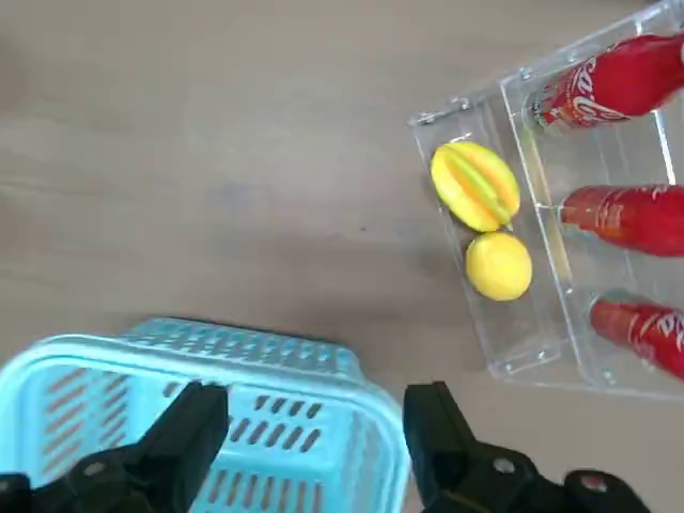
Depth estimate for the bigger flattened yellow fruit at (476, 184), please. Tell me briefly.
Measured from the camera, the bigger flattened yellow fruit at (476, 184) is 40.2 centimetres away.

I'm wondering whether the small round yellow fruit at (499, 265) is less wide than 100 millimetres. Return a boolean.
true

